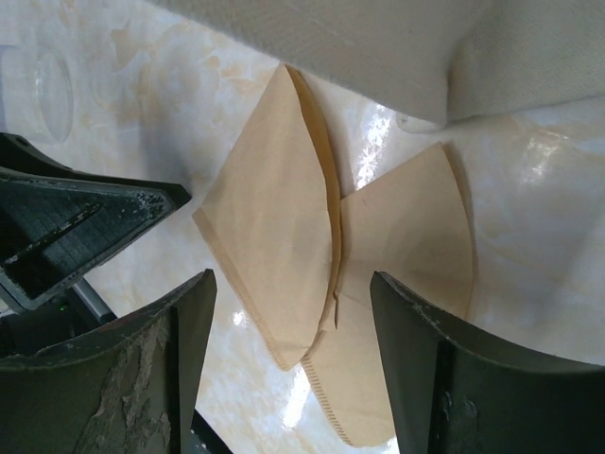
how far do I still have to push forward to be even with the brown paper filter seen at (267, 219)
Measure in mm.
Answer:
52 millimetres
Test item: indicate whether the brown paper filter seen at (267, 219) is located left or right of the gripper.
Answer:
Left
